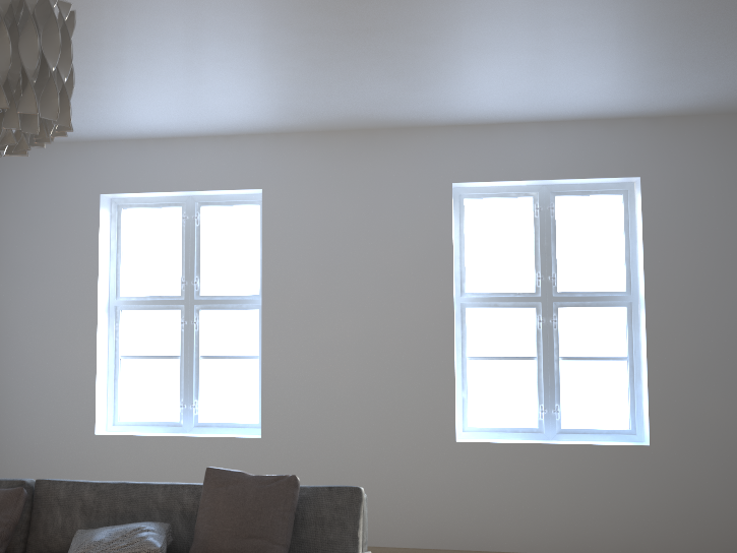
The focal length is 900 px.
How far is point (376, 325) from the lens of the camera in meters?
6.08

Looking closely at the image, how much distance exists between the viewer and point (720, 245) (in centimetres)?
586

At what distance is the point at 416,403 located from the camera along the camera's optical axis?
237 inches

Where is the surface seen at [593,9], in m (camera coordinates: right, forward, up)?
(0.98, 3.97, 1.16)

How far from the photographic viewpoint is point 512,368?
6.21 metres

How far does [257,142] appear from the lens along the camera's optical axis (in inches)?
247

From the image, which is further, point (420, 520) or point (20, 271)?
point (20, 271)

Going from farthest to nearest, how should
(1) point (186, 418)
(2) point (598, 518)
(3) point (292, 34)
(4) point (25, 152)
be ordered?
(1) point (186, 418) > (2) point (598, 518) > (3) point (292, 34) > (4) point (25, 152)

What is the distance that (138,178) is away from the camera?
635 cm

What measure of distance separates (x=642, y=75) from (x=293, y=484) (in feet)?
9.69

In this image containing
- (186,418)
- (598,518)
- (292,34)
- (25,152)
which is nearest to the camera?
(25,152)

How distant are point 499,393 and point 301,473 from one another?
1.44 m

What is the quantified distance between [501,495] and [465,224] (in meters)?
1.83

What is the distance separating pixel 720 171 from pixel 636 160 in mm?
511

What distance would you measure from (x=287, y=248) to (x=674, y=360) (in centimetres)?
261

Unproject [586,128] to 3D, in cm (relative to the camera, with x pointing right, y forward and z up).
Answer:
(142, 600, 97)

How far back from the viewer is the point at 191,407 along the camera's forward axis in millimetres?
6396

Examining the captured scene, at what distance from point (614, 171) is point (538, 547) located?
2465mm

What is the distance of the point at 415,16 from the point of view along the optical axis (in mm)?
4011

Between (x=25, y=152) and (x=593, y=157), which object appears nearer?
(x=25, y=152)

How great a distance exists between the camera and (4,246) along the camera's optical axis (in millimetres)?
6444

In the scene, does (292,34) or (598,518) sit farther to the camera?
(598,518)

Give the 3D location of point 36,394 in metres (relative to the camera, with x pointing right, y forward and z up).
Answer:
(-2.38, 6.33, -0.85)
